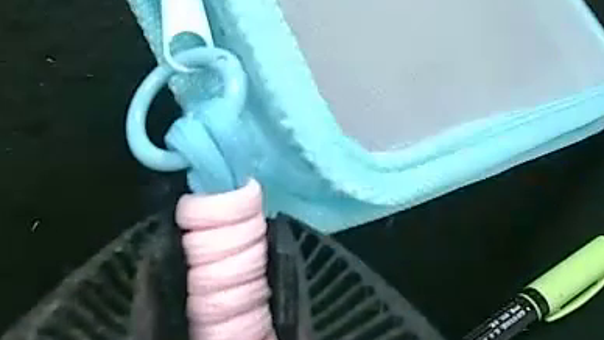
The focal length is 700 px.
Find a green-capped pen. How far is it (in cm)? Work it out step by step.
Location: (578, 276)
Edge pixels: (528, 286), (553, 320)
Apparent size = √((553 - 528)² + (320 - 286)²) = 42 px
Actual size ≈ 1.5 cm
Depth = focal length × actual size / apparent size = 700 × 1.5 / 42 = 25.0 cm
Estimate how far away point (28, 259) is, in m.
0.222
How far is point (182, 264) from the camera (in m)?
0.123
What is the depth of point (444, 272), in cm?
25.2
